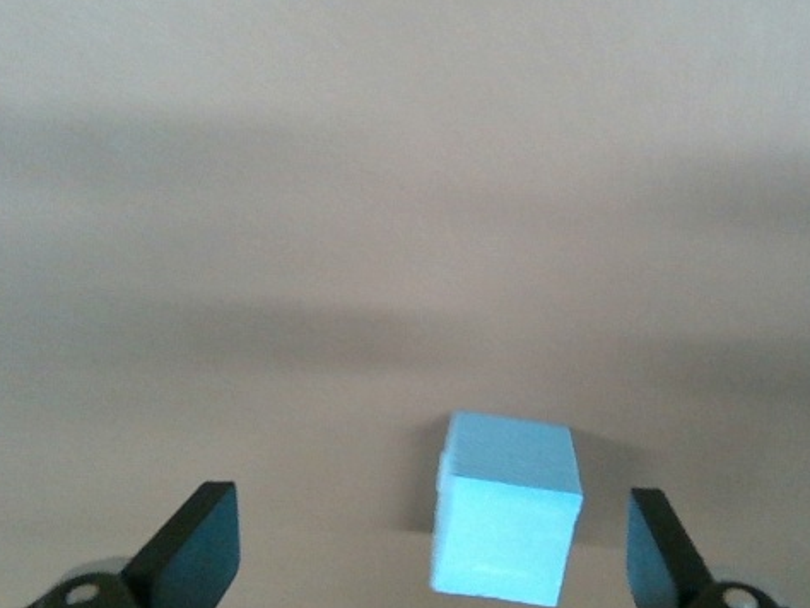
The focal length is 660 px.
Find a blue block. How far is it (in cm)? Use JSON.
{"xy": [508, 530], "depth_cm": 27.2}
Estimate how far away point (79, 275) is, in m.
0.298
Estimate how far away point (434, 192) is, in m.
0.285
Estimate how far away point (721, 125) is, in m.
0.273
